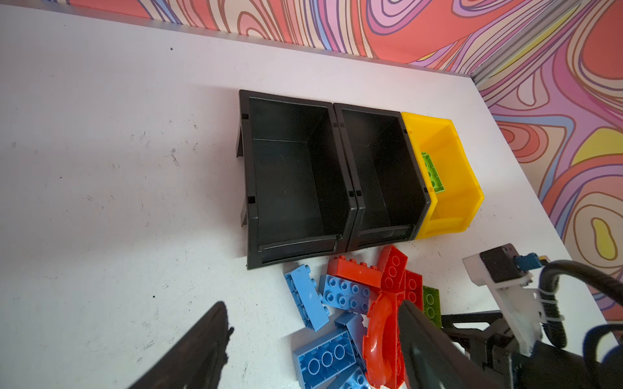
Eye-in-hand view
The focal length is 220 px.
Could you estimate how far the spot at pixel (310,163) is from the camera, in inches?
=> 13.2
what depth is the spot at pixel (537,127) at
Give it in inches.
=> 23.4
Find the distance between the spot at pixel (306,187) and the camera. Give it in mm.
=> 318
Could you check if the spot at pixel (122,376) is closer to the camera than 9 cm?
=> No
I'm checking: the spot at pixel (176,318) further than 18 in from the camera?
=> No
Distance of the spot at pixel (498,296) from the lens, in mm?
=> 225
